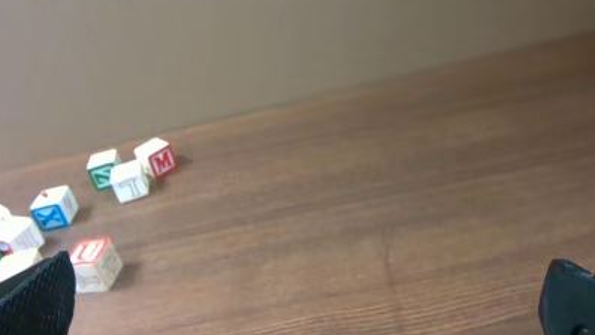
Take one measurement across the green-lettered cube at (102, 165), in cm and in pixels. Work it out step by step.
Real span ≈ 4.2 cm
Endpoints: (94, 186), (109, 150)
Apparent span = √((109 - 94)² + (186 - 150)²) = 39 px
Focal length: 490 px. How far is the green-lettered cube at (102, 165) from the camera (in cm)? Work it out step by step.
Depth = focal length × real span / apparent span = 490 × 4.2 / 39 = 52.8 cm
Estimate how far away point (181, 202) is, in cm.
48.1
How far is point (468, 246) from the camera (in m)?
0.350
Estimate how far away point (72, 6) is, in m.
0.563
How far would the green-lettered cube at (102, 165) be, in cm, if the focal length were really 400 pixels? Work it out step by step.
Depth = focal length × real span / apparent span = 400 × 4.2 / 39 = 43.1 cm
